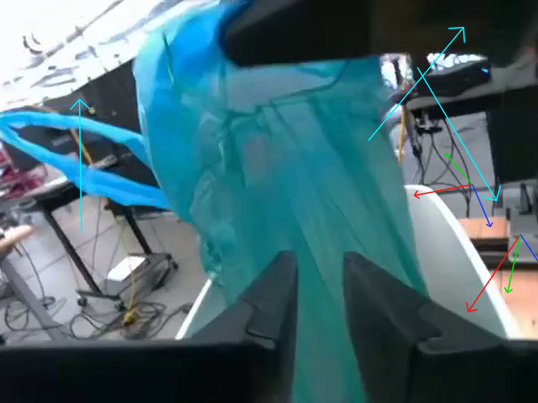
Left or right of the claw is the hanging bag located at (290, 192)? Left.
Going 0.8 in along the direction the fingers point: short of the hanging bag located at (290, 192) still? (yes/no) Yes.
